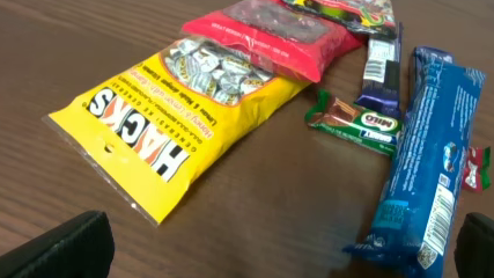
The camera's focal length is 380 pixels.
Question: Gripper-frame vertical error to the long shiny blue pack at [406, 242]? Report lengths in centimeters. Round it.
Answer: 8 cm down

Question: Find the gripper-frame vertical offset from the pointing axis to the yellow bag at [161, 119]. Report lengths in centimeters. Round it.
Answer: 5 cm down

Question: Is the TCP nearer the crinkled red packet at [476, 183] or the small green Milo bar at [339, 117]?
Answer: the small green Milo bar

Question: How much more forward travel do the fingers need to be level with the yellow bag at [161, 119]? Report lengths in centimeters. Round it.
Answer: ~15 cm

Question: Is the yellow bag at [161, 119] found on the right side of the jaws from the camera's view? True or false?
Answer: false

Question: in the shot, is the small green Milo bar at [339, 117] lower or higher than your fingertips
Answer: higher

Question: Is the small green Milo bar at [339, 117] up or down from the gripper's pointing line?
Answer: down

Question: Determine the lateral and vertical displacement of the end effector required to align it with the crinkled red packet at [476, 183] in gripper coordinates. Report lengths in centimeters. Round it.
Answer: 14 cm right and 10 cm down

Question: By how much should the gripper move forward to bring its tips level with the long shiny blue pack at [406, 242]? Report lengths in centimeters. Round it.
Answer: ~7 cm

